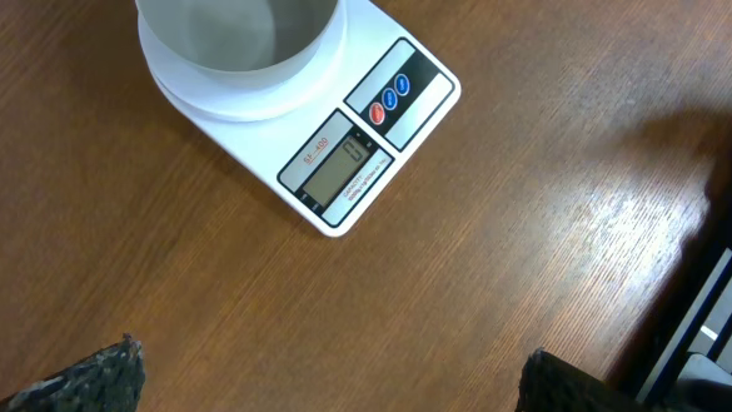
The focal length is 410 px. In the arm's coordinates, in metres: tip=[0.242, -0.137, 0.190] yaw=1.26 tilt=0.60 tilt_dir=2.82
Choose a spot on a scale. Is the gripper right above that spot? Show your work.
Scale: at (325, 130)
Where the gripper would land: (335, 312)
Error right in the picture ≈ -0.008 m
Error up in the picture ≈ 0.128 m
Picture right, in the arm's axes = (cos(yaw), sin(yaw)) = (cos(1.26), sin(1.26)) = (0.306, 0.952)
Picture up, in the arm's axes = (-sin(yaw), cos(yaw)) = (-0.952, 0.306)
Move = error right × picture right + error up × picture up = -0.008 × (0.306, 0.952) + 0.128 × (-0.952, 0.306) = (-0.124, 0.032) m
New position = tip + move = (0.242, -0.137) + (-0.124, 0.032) = (0.118, -0.105) m
Length of the move = √((-0.124)² + 0.032²) = 0.128 m
Lined up (within 0.02 m)? 0.128 ≥ 0.02, so no
